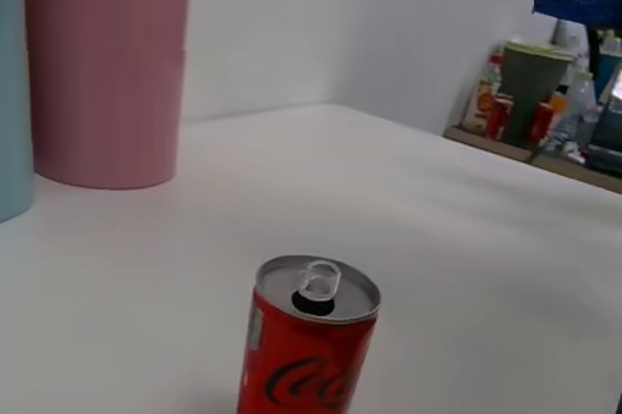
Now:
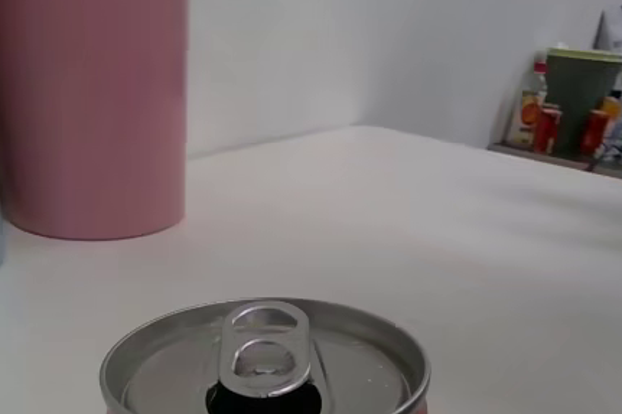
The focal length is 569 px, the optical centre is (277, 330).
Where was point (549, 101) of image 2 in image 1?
[502, 92]
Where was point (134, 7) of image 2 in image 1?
[150, 6]
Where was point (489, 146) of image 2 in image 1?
[446, 131]
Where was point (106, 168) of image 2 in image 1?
[120, 131]
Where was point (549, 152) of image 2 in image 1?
[498, 138]
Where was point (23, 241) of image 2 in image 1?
[49, 186]
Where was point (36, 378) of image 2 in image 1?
[80, 281]
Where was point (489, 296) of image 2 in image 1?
[412, 248]
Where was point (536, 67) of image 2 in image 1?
[492, 59]
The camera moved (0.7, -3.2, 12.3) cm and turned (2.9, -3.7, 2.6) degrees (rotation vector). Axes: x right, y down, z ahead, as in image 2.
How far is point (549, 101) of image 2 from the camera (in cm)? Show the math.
Match in image 1: (502, 92)
Lens distortion: small
Corrected for the turn = (502, 92) rotated by (-2.9, 3.7, -2.6) degrees = (530, 108)
Disparity in x = 530 - 549 = -19 px
Pixels from centre = 530 - 277 = 253 px
Depth = (focal length * move right - pixels from centre * move ahead) / disparity = (569 * 0.7 - 253 * 12.3) / (-19) = (398.3 - 3111.9) / (-19) = -2713.6 / (-19) = 142.8 cm
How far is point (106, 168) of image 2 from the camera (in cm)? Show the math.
Match in image 1: (120, 131)
Lens distortion: small
Corrected for the turn = (120, 131) rotated by (-2.9, 3.7, -2.6) degrees = (153, 172)
Disparity in x = 153 - 106 = 47 px
Pixels from centre = 153 - 277 = -124 px
Depth = (focal length * move right - pixels from centre * move ahead) / disparity = (569 * 0.7 - (-124) * 12.3) / 47 = (398.3 - (-1525.2)) / 47 = 1923.5 / 47 = 40.9 cm
